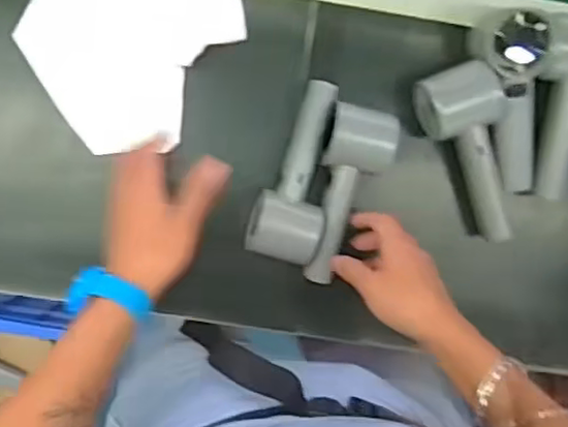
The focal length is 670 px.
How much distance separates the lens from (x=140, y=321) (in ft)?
1.547

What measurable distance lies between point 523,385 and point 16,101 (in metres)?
0.468

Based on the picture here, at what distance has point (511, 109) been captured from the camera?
2.009 ft

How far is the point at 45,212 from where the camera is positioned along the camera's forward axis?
2.024 feet

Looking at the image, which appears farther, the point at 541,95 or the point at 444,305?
the point at 541,95

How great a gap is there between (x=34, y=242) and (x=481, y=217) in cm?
41.8

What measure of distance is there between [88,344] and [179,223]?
0.387ft

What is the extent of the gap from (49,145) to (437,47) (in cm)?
36.4

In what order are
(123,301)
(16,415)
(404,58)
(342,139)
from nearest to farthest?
(16,415) < (123,301) < (342,139) < (404,58)

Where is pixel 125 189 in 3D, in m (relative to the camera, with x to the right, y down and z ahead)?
(-0.123, -0.018, 0.509)

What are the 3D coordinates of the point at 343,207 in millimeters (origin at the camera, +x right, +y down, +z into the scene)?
(52, -5, 609)

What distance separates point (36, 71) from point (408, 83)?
339 millimetres

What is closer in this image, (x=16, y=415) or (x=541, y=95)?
(x=16, y=415)

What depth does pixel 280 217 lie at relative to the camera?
22.66 inches

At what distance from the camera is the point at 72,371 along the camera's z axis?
1.384 ft

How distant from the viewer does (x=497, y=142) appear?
62.6 cm

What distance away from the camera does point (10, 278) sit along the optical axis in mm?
627

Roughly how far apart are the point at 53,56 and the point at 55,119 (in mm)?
54

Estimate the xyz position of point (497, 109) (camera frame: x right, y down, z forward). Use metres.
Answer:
(0.181, -0.089, 0.607)

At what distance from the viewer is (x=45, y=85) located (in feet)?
1.920

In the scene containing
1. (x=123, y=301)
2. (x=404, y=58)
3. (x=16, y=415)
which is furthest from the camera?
(x=404, y=58)

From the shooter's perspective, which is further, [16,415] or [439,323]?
[439,323]

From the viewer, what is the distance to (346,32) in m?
0.641
